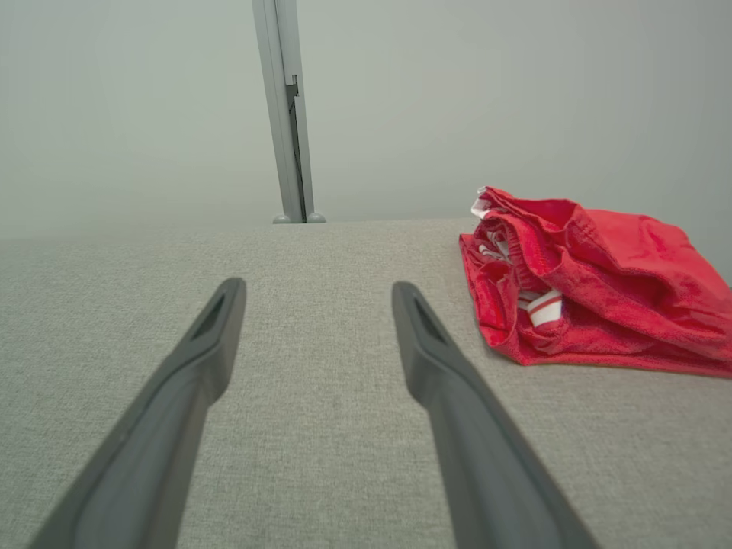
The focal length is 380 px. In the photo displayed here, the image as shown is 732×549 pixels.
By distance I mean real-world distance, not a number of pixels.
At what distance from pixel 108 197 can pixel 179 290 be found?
0.57m

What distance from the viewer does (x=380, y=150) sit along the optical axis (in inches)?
27.13

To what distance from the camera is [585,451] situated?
0.22 metres

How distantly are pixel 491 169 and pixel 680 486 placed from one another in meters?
0.59

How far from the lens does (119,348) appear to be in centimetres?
26.8

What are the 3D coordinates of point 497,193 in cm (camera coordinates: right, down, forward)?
(11.3, -7.2, 34.0)

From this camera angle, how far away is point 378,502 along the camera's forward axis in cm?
19.2

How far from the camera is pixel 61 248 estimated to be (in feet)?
1.39

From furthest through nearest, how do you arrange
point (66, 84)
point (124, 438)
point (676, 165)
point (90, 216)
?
point (90, 216), point (676, 165), point (66, 84), point (124, 438)

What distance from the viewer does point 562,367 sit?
10.42 inches

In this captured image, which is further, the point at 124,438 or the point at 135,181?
the point at 135,181

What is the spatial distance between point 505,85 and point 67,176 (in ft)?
2.80

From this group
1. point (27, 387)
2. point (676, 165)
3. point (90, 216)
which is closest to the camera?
point (27, 387)

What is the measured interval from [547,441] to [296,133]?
63.4 centimetres

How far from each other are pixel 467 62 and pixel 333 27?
0.22 metres

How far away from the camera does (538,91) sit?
2.076 ft

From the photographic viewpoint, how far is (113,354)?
10.34 inches

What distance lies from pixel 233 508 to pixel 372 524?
7.1cm

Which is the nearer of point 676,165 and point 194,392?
point 194,392

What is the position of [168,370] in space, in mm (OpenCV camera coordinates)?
(-40, 19, 72)

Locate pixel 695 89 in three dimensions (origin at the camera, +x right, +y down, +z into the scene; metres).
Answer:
(0.520, -0.293, 0.624)

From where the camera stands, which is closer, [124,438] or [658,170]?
[124,438]

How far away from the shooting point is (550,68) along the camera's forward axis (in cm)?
61.4
